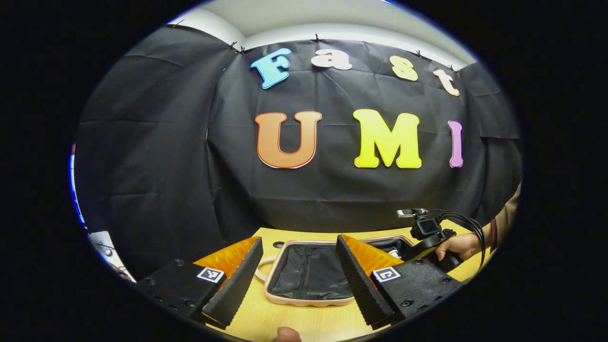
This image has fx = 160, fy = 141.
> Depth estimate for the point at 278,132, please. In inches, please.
24.5
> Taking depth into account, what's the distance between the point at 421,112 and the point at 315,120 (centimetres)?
54.3
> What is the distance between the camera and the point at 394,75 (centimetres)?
51.9
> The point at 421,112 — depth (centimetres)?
51.1
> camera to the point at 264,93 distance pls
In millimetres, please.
629
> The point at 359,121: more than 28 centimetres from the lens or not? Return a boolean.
true
